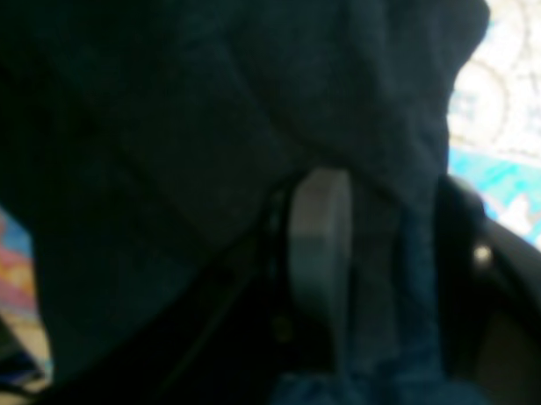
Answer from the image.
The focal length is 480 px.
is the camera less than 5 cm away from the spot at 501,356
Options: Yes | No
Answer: No
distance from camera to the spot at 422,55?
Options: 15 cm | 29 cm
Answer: 15 cm
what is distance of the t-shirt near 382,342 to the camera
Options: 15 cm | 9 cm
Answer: 15 cm
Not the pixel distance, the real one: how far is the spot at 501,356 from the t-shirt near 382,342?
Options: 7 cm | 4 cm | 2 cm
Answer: 7 cm
